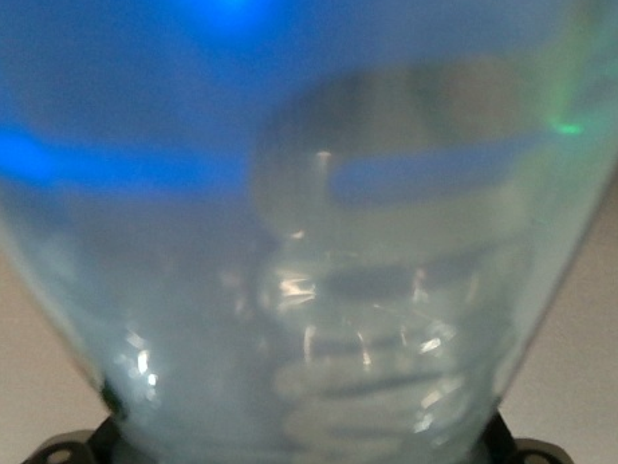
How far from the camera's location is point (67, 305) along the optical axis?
0.525 feet

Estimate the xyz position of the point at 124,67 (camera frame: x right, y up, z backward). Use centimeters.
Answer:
(-3.8, 3.4, -10.8)

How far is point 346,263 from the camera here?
0.453 feet

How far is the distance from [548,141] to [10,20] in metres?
0.115

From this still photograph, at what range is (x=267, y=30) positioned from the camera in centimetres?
9.9

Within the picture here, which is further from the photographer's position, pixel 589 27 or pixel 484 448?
pixel 484 448

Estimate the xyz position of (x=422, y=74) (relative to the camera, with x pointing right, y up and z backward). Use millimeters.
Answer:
(23, 32, -103)

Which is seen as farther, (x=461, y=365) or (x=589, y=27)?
(x=461, y=365)

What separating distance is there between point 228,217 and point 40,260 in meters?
0.060

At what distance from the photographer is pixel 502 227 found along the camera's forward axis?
13.1cm

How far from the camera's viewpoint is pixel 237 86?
0.356 feet

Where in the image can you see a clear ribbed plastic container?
(355, 288)

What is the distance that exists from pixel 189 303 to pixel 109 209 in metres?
0.032

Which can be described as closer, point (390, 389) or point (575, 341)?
point (390, 389)

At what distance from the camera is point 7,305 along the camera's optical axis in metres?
0.175

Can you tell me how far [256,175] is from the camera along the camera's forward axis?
12.4 cm

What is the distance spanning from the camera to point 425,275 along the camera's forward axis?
0.140m

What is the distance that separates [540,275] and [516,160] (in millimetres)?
43
